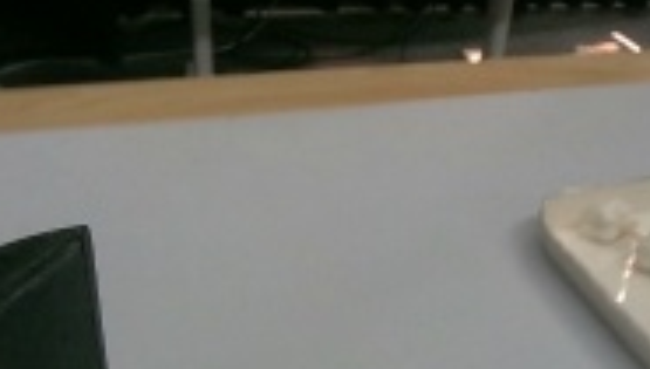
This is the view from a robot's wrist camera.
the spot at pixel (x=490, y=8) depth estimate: 6.3 feet.
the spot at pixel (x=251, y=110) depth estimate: 1.6 feet.
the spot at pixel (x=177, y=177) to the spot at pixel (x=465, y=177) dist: 0.5 feet.
